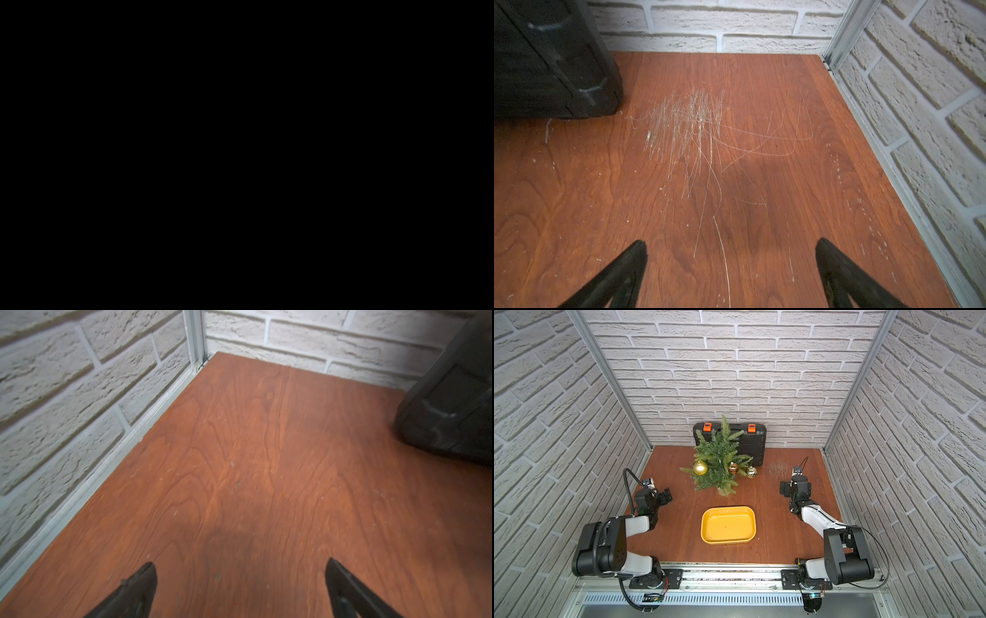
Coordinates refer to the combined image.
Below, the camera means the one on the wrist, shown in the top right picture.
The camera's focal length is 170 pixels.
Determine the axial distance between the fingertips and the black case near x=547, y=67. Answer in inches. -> About 5.0 in.
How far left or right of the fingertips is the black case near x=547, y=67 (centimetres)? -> 18.9 cm to the left.
